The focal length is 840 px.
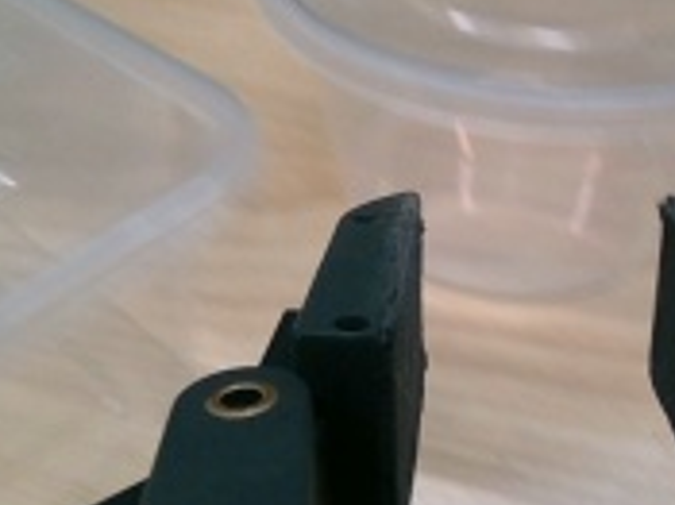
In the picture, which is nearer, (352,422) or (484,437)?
(352,422)

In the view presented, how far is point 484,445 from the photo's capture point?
16.5cm

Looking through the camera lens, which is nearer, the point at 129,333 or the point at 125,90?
the point at 129,333

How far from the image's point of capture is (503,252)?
20.0 centimetres

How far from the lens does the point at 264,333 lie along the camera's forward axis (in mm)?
188

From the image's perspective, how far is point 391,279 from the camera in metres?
0.086

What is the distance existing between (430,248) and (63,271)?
0.275 ft

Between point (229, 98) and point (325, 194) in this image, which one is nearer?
point (325, 194)

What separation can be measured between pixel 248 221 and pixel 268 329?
0.114 ft

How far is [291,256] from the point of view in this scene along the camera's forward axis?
0.669 ft

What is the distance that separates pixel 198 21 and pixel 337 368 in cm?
22.4

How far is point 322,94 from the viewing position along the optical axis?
0.816 ft

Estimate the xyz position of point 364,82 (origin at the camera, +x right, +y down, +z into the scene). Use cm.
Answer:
(0.5, -2.9, 14.5)

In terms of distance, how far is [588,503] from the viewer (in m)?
0.154

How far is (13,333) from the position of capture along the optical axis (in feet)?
0.618

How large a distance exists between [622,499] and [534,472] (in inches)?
0.69

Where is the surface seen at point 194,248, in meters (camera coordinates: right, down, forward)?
(-0.033, -0.001, 0.207)
